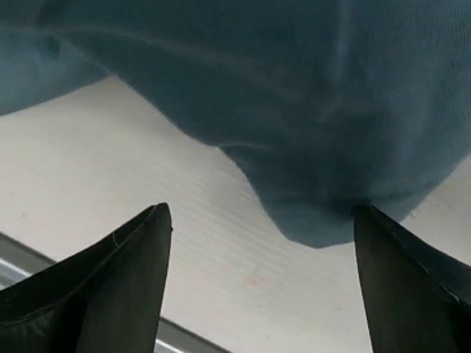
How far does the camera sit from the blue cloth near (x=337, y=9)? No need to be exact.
11 cm
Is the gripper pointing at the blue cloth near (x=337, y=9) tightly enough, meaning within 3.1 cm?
no
